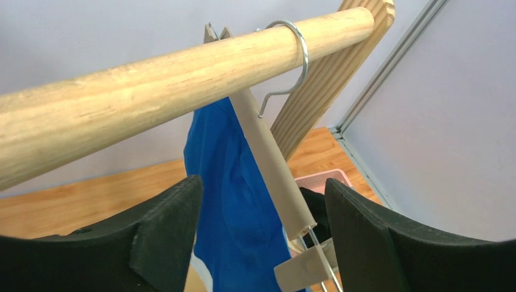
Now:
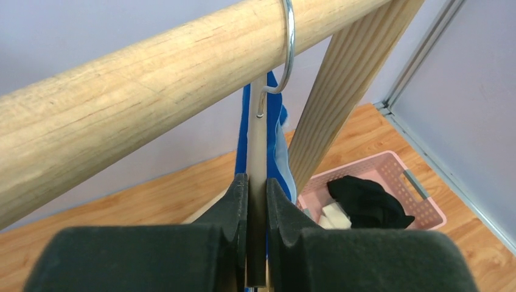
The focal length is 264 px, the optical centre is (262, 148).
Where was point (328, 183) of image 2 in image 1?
hidden
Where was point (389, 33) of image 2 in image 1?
[349, 66]
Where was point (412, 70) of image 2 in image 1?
[362, 103]
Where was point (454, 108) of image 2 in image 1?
[393, 139]
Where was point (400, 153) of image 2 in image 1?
[347, 173]
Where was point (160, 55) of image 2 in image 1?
[223, 54]
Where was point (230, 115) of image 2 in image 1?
hidden
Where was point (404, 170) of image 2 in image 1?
[350, 187]
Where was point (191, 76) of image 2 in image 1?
[239, 69]
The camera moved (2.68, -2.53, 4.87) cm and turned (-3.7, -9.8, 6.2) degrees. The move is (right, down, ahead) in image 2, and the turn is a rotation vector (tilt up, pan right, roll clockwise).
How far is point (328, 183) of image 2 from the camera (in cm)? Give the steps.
In image 1: hidden, so can't triangulate
Depth ≈ 64.3 cm
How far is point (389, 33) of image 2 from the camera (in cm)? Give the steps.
In image 1: (349, 66)
Lens distortion: small
Without the rotation = (349, 66) rotated by (3.7, 9.8, -6.2) degrees = (394, 27)
Shift in y = 27 - 33 = -6 px, too small to triangulate
Depth ≈ 18.2 cm
